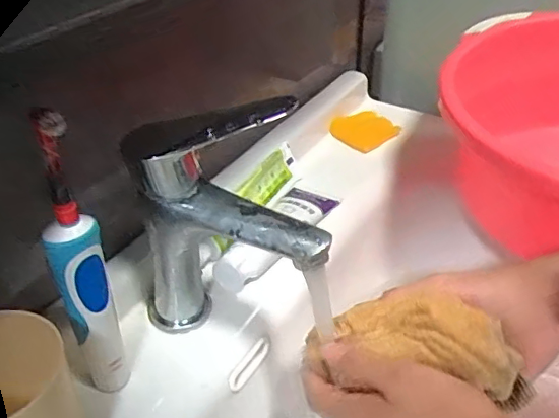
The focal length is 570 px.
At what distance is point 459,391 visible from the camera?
0.316m

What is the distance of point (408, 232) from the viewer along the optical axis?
0.609 m

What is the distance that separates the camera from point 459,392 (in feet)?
1.035

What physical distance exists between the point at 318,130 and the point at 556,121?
0.257 metres

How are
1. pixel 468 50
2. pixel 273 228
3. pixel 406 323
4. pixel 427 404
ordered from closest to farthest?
1. pixel 427 404
2. pixel 273 228
3. pixel 406 323
4. pixel 468 50

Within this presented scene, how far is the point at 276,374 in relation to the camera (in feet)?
1.615

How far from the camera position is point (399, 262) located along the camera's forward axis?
0.610 meters

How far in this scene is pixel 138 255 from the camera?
454mm

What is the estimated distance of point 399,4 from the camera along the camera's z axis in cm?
74.3

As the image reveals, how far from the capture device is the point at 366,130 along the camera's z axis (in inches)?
25.81

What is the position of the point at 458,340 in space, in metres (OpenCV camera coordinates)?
(0.120, 0.088, 0.379)

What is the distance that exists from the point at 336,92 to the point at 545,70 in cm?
22.7

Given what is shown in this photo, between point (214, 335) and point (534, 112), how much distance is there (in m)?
0.408

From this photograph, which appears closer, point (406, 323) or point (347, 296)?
point (406, 323)

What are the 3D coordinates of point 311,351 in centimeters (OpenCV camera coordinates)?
(2.3, 10.2, 40.7)

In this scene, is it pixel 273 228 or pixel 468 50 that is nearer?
pixel 273 228

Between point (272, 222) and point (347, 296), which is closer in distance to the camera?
point (272, 222)

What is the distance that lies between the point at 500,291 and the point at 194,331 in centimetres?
23.1

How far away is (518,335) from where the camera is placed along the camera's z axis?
40.2cm

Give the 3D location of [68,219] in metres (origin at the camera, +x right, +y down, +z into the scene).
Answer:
(-0.115, 0.006, 0.308)

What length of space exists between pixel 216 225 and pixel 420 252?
0.318m

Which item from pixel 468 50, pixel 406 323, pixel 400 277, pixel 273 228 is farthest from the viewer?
pixel 400 277

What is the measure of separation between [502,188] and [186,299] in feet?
0.850
